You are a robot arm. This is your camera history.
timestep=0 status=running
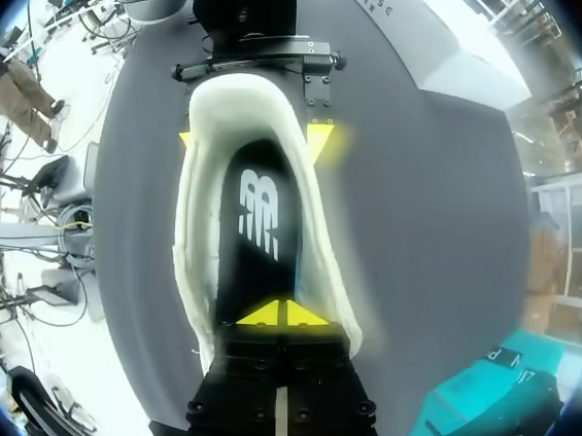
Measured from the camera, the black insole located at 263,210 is 5.4in away.
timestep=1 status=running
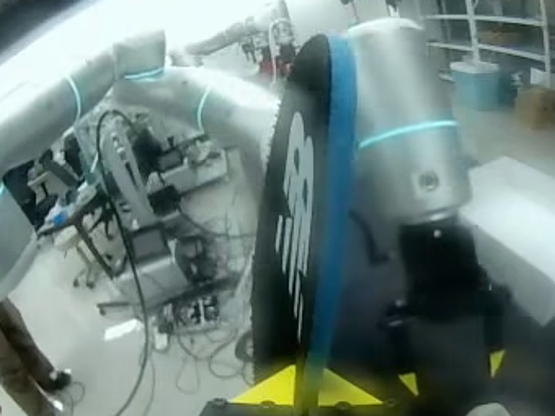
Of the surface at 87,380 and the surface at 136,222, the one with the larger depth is the surface at 136,222.
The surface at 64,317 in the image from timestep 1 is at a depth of 89.8in.
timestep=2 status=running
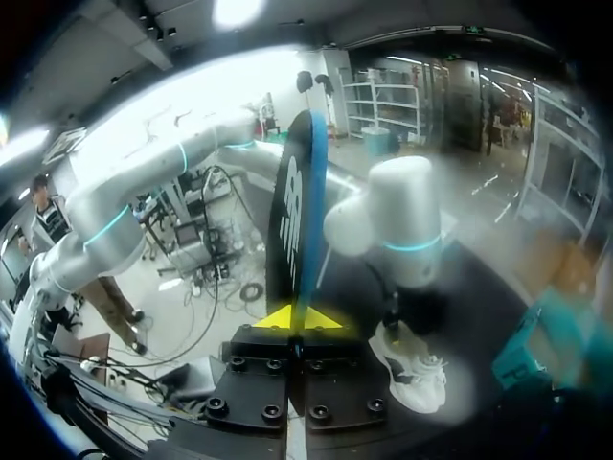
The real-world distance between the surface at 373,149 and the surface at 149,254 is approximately 165.8in.
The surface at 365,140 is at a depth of 141.7in.
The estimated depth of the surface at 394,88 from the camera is 116.0in.
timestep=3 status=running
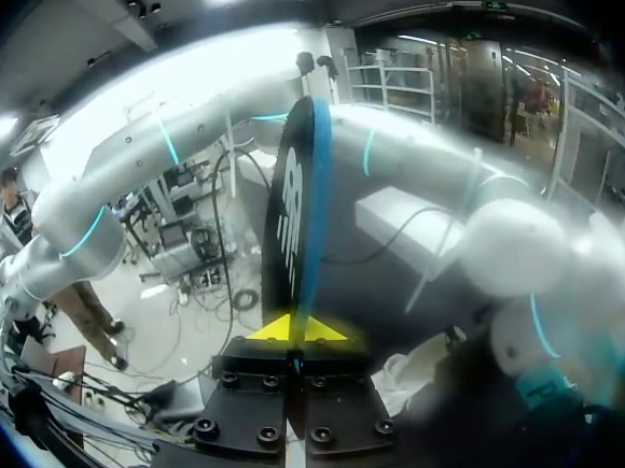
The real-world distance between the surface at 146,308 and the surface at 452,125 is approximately 179.6in.
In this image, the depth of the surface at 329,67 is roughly 149.7in.
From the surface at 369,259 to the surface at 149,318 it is 74.4in.
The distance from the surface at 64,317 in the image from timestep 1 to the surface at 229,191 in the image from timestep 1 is 71.8in.
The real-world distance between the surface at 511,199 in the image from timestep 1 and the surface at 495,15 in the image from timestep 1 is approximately 148.9in.
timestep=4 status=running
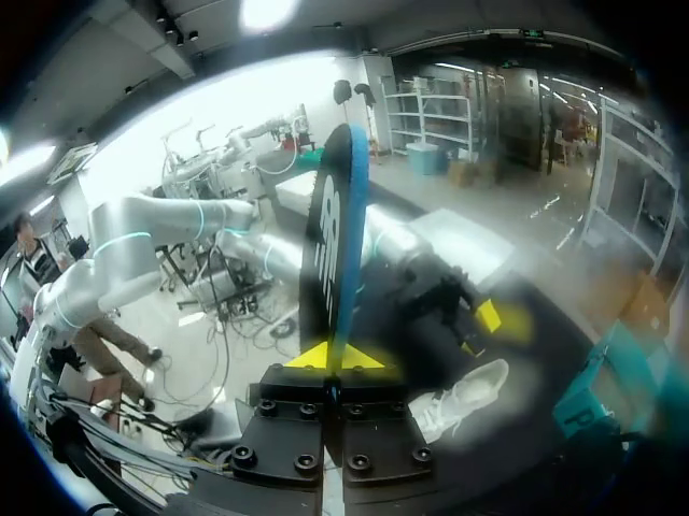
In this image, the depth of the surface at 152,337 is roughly 66.5in.
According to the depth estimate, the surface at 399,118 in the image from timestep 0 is 8.1in from the camera.
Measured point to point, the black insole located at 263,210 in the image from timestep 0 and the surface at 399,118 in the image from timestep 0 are 7.5in apart.
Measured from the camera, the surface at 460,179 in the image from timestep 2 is 96.4in away.
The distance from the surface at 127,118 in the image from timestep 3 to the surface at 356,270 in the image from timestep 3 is 80.2in.
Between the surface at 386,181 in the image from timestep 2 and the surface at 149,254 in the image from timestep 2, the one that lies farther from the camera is the surface at 149,254 in the image from timestep 2.
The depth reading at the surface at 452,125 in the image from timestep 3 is 109.1in.
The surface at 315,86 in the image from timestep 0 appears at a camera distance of 5.7in.
